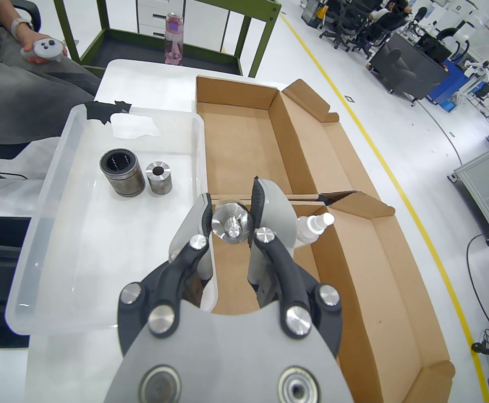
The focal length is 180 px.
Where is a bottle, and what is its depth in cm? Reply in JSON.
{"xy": [311, 227], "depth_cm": 24.1}
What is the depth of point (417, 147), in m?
2.152
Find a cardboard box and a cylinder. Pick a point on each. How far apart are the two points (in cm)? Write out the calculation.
Cardboard box: pixel (284, 137), depth ≈ 44.8 cm
Cylinder: pixel (131, 179), depth ≈ 28.6 cm
Difference across the image ≈ 30.4 cm
Depth difference = 44.8 - 28.6 = 16.2 cm
Total distance = √(difference across the image² + depth difference²) = √(30.4² + 16.2²) = 34.4 cm
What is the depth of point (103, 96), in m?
0.416
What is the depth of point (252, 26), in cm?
245.2
